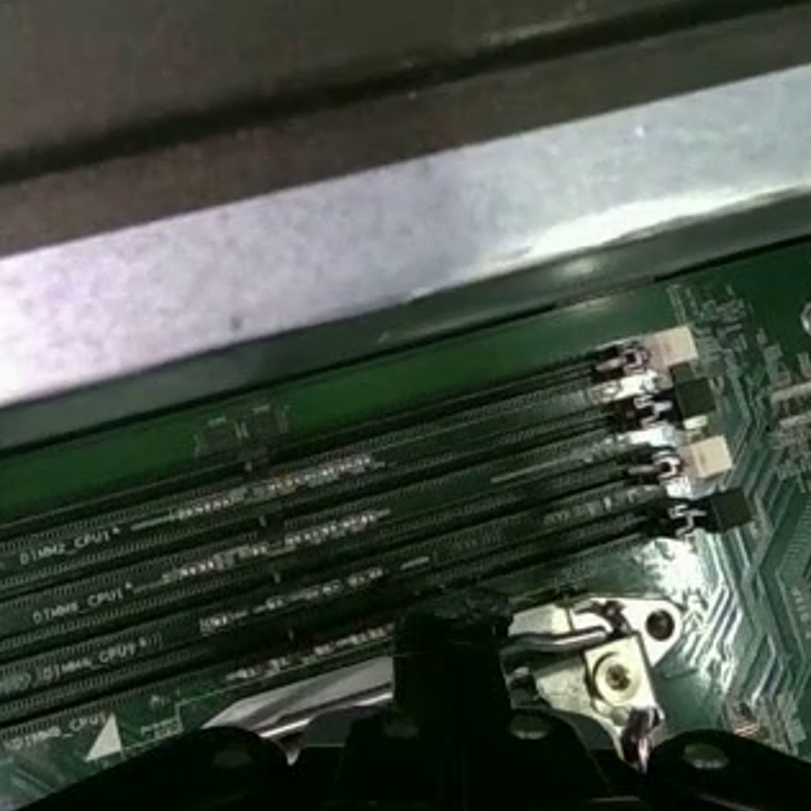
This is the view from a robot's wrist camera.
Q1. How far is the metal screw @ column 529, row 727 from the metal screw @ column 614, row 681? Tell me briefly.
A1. I get 8.3 cm.

